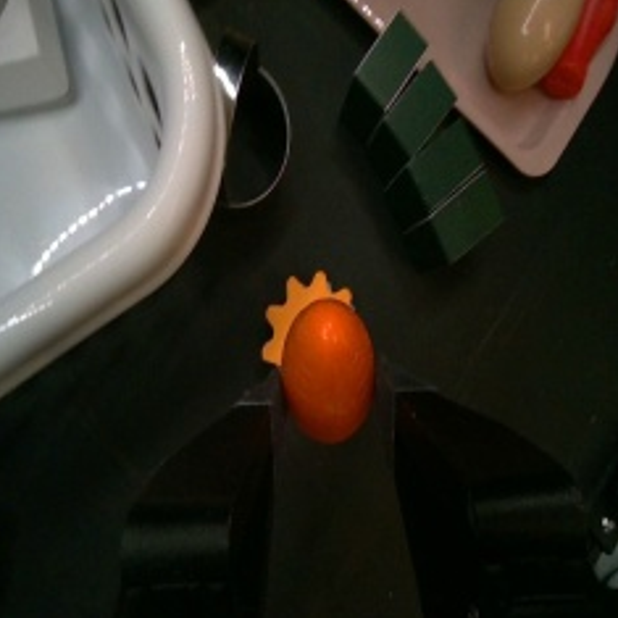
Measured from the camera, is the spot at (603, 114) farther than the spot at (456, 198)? Yes
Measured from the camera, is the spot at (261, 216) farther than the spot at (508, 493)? Yes
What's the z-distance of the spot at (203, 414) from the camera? 0.221 m
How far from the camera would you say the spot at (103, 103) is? 0.224 m
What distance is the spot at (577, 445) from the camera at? 0.246 m
